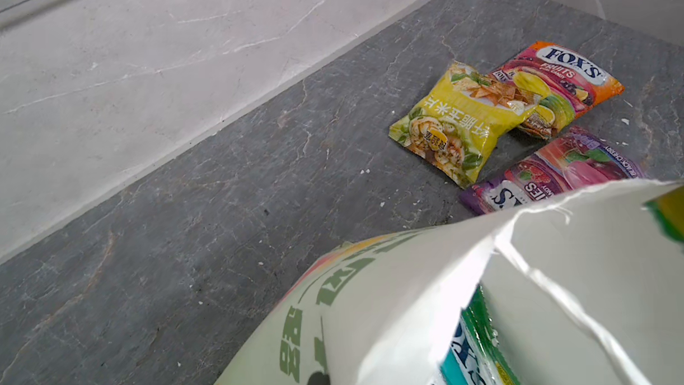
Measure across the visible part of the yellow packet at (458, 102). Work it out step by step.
Real size ≈ 10.3 cm
Edge pixels: (436, 83), (498, 137)
Size in pixels = √((498 − 436)² + (137 − 83)²) = 82 px
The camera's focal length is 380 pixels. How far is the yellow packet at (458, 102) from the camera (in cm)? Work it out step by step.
Depth = focal length × real size ÷ size in pixels = 380 × 10.3 ÷ 82 = 47.7 cm
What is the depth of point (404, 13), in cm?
68.7
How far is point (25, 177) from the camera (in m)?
0.465
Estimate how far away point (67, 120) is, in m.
0.462
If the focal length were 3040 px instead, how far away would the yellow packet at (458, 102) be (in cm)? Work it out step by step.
Depth = focal length × real size ÷ size in pixels = 3040 × 10.3 ÷ 82 = 381.9 cm
